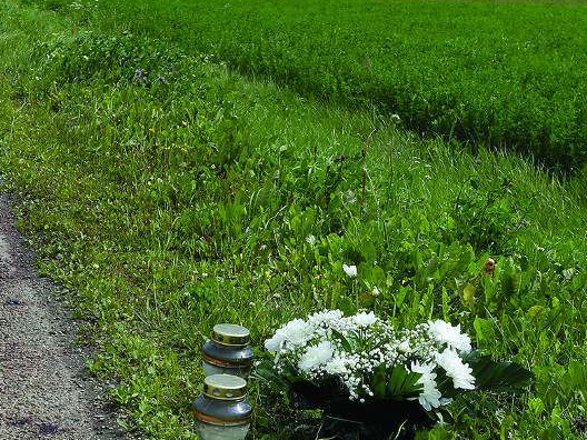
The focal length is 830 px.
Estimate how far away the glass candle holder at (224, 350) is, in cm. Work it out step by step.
Endpoints: (227, 323), (227, 374)
Real size ≈ 18.6 cm
Size in pixels = 374 - 323 = 51 px
Depth = focal length × real size / size in pixels = 830 × 18.6 / 51 = 302.7 cm
